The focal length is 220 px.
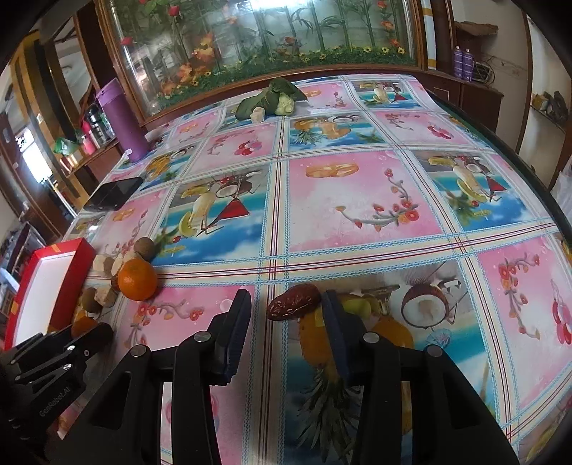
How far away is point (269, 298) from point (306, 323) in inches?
1.17

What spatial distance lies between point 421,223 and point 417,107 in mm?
327

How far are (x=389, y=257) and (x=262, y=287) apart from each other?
0.291 ft

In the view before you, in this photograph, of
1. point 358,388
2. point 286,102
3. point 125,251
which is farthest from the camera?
point 286,102

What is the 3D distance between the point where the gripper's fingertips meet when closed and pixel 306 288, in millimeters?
17

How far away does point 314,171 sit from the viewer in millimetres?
216

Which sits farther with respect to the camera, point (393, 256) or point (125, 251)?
point (125, 251)

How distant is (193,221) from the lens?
0.205 metres

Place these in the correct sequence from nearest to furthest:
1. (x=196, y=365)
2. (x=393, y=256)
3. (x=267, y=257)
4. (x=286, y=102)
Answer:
(x=196, y=365) < (x=393, y=256) < (x=267, y=257) < (x=286, y=102)

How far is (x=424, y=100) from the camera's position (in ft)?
1.068

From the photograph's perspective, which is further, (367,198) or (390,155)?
(390,155)

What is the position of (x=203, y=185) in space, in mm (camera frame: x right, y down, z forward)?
(-96, -63, 244)

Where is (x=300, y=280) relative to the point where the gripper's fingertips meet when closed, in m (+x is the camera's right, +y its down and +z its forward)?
(0.009, -0.009, 0.012)

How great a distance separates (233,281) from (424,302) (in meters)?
0.129

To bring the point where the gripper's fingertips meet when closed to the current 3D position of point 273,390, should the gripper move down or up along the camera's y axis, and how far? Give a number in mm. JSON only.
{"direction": "down", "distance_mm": 45}

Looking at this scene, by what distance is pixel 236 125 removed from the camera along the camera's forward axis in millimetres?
376

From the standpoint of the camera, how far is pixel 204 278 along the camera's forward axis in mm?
157

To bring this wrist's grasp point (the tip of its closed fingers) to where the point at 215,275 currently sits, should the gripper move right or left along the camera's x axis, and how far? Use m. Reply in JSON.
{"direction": "left", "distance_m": 0.053}

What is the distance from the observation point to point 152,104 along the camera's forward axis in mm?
1073

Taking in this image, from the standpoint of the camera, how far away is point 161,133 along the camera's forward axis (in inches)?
19.17

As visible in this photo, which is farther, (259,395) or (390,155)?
(390,155)

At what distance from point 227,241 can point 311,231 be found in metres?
0.069

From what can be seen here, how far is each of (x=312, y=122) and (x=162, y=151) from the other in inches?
12.55

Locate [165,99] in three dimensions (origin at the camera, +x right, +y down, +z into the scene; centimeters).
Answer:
(-76.5, -89.3, 105.1)

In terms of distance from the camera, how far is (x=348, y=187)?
19.1cm

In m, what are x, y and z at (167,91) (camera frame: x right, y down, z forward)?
(-0.740, -0.932, 1.013)

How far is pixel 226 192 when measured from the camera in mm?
223
